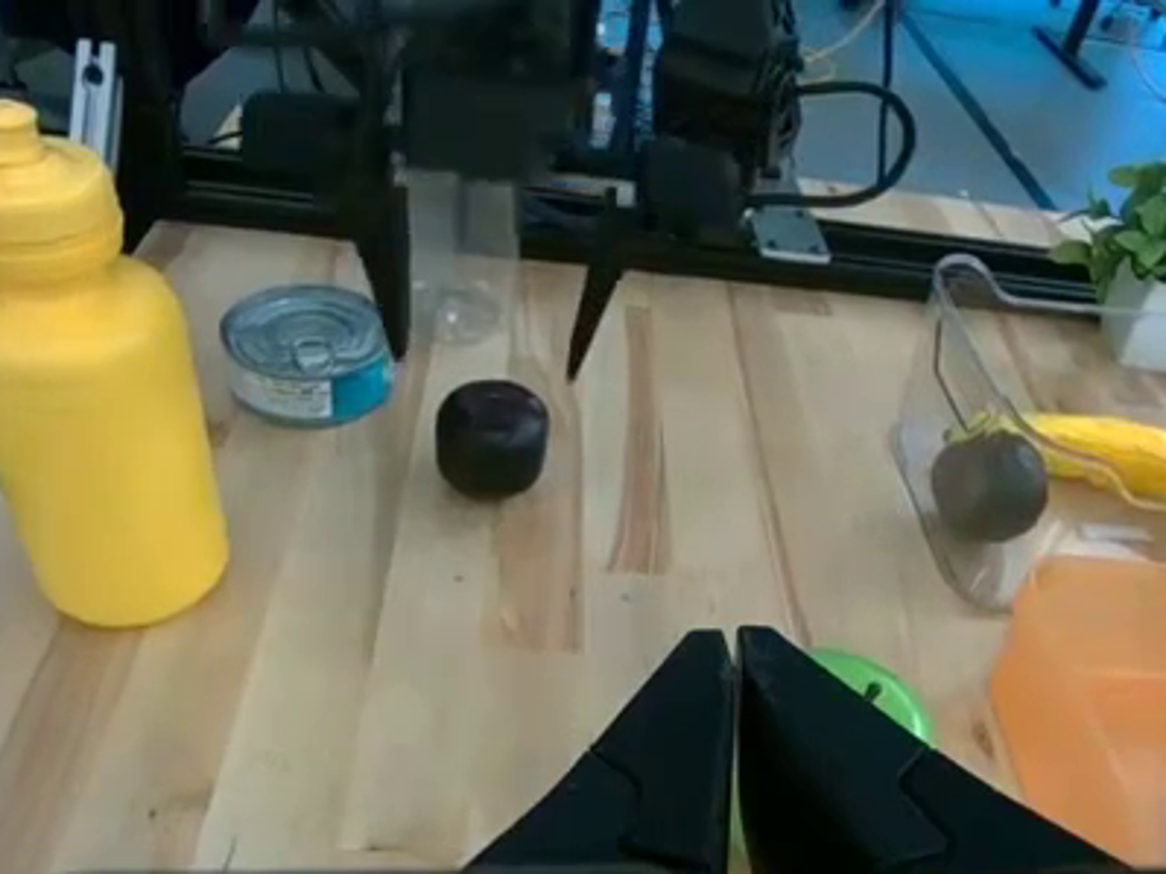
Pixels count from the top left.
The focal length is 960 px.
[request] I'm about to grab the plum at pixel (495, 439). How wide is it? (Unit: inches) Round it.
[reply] 2in
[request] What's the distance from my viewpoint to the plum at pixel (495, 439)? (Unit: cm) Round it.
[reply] 43cm
